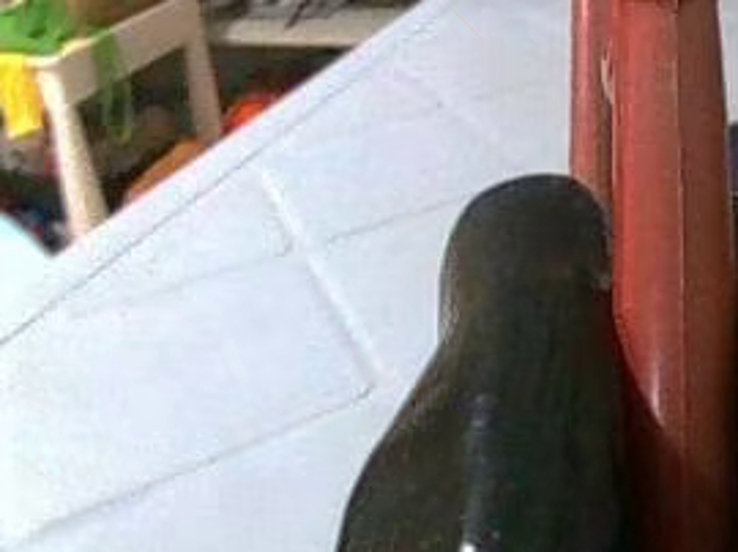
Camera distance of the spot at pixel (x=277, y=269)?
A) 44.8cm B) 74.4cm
A) 44.8cm
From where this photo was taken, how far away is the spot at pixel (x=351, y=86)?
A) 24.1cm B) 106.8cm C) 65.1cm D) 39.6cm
C) 65.1cm
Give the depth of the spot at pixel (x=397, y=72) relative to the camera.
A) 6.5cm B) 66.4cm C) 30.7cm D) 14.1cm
B) 66.4cm
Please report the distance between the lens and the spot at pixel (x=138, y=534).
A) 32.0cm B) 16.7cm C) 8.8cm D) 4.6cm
A) 32.0cm
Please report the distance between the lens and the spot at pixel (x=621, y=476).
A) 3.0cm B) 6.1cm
B) 6.1cm
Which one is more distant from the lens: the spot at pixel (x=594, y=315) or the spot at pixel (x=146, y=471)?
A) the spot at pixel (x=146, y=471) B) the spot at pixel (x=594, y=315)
A) the spot at pixel (x=146, y=471)
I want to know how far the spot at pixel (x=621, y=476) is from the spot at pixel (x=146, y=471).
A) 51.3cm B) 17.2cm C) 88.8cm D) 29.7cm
D) 29.7cm
